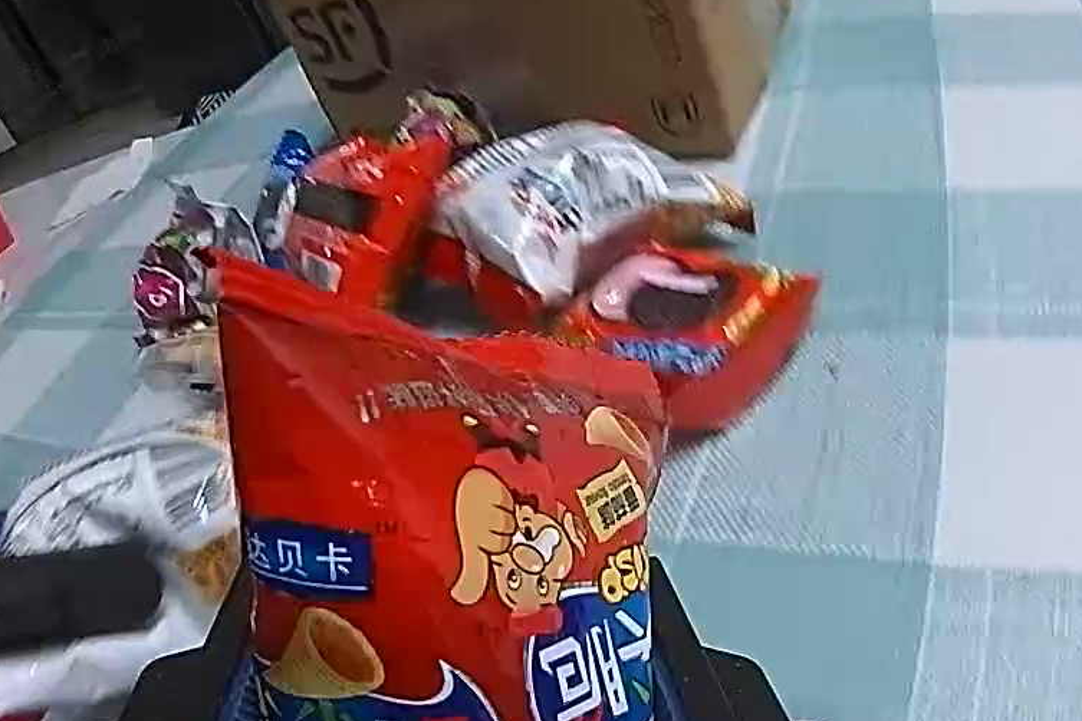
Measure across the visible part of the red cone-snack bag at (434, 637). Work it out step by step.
True size ≈ 4.3 cm
Endpoints: (252, 639), (648, 635)
Size in pixels = √((648 − 252)² + (639 − 635)²) = 396 px
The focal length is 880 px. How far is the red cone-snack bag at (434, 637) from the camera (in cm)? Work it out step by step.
Distance from the camera = focal length × true size ÷ size in pixels = 880 × 4.3 ÷ 396 = 9.6 cm
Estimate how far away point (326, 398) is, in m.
0.09
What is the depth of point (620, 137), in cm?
25.2
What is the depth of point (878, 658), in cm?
14.9
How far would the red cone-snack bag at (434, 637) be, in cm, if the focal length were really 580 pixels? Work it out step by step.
Distance from the camera = focal length × true size ÷ size in pixels = 580 × 4.3 ÷ 396 = 6.3 cm
